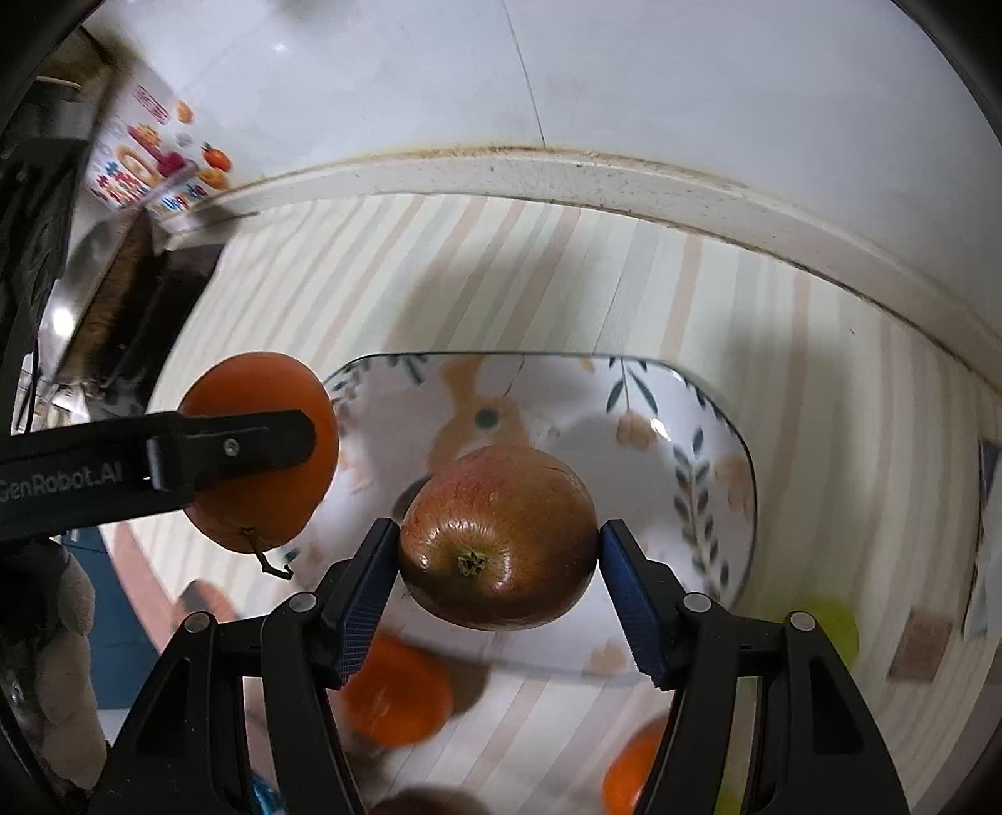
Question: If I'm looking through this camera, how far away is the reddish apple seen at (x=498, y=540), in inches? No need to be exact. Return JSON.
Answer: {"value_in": 4}

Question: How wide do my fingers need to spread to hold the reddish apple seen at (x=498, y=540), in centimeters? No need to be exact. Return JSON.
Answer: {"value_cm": 6}

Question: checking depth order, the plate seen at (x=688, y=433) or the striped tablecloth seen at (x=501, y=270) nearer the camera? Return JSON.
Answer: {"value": "plate"}

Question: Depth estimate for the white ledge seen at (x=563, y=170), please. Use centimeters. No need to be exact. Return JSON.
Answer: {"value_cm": 23}

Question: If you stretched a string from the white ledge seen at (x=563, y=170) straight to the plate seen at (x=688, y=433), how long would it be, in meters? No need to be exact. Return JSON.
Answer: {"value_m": 0.20}

